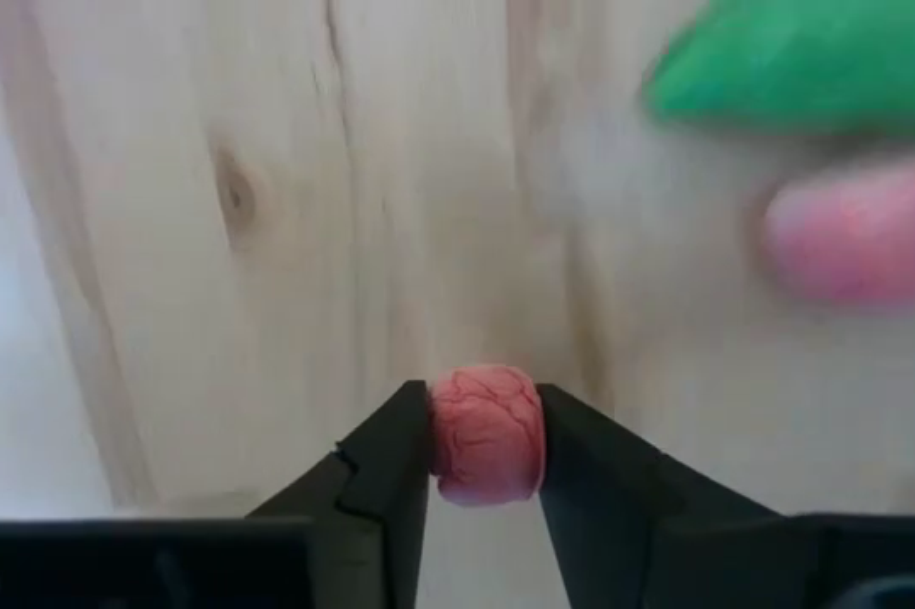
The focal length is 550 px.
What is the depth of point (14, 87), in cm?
15.1
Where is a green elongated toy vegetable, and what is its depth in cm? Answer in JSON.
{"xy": [785, 65], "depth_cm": 10.7}
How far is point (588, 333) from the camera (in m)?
0.144
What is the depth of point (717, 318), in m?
0.141
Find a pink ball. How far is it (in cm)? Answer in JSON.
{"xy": [863, 226], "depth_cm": 11.0}
